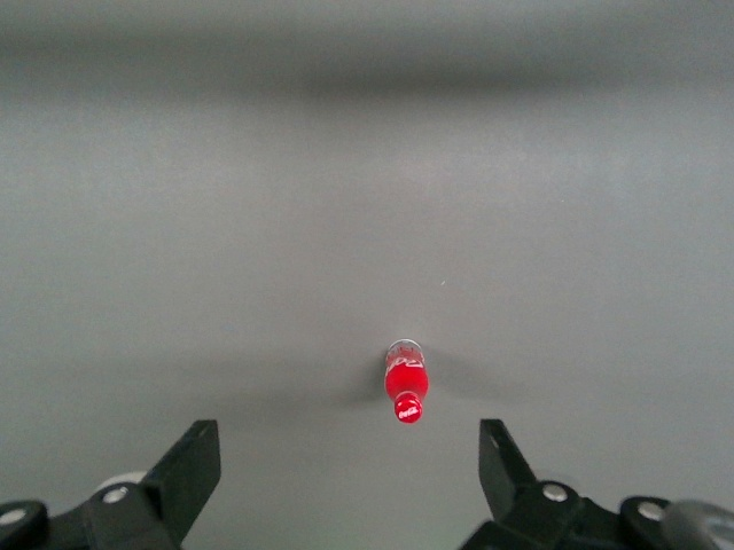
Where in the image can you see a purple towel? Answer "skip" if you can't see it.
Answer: skip
